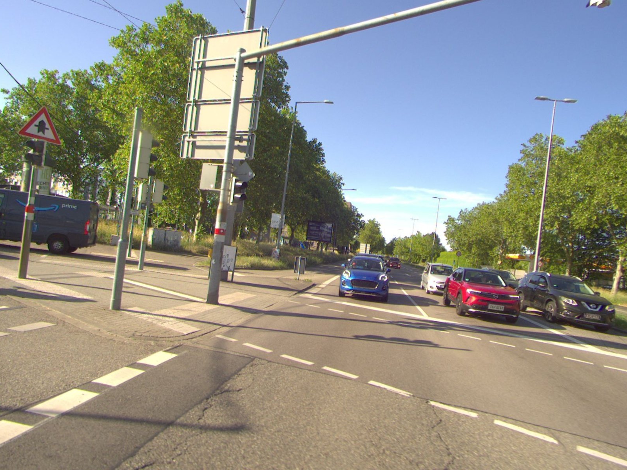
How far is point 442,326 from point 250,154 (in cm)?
635

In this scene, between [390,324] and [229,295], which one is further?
[229,295]

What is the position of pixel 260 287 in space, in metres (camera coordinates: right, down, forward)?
(-1.92, 1.82, 13.80)

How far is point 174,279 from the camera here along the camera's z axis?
12544 mm

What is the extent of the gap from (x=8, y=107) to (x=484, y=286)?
50.4m

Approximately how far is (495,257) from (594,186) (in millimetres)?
46133

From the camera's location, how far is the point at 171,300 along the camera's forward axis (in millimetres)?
8819

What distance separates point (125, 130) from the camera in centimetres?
2710

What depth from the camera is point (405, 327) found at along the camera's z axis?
9.20 metres

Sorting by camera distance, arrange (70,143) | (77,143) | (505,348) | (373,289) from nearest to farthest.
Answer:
(505,348) < (373,289) < (70,143) < (77,143)

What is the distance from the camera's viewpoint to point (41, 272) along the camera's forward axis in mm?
10069

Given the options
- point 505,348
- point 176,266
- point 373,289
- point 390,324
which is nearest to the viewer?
point 505,348

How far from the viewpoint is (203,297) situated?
9.94 metres

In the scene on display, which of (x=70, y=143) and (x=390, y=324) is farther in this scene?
(x=70, y=143)

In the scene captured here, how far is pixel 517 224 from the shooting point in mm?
45984

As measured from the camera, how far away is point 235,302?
9.83m

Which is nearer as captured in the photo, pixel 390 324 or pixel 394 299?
pixel 390 324

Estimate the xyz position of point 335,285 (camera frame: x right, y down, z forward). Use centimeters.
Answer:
(105, 236, 1863)

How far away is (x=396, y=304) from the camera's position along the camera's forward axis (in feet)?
45.2

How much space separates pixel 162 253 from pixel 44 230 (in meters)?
9.74

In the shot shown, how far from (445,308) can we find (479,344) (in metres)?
6.29

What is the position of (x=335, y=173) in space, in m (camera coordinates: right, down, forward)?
(4.01, -10.98, 72.29)

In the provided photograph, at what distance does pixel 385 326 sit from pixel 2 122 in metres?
47.0
